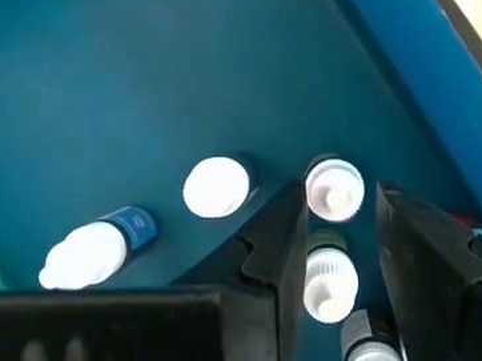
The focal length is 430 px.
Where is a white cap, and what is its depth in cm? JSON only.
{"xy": [333, 179], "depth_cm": 11.8}
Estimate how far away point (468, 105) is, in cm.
11.4
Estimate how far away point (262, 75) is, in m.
0.162
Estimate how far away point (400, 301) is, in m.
0.086
